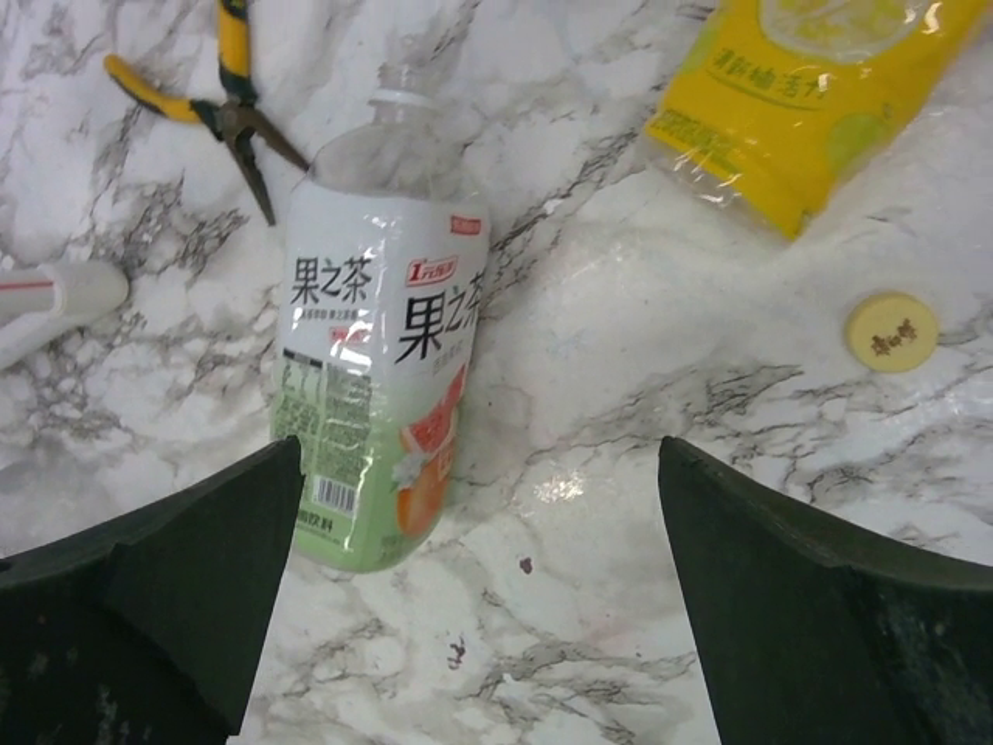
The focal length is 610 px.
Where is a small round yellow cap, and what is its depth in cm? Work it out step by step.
Position in the image: (889, 332)
Opposite edges: (891, 292), (891, 373)
Size in pixels = 373 - 292 = 81 px
Physical size: about 3.1 cm
Distance from the camera = focal length * physical size / size in pixels = 610 * 3.1 / 81 = 23.3 cm
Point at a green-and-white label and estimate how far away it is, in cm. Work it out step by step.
Position in the image: (380, 387)
Opposite edges: (336, 568), (393, 197)
Size in pixels = sqrt((393 - 336)^2 + (568 - 197)^2) = 375 px
Physical size: about 16.7 cm
Distance from the camera = focal length * physical size / size in pixels = 610 * 16.7 / 375 = 27.2 cm
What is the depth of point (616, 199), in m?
0.271
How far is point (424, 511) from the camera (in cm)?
29.2
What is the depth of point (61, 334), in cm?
45.8
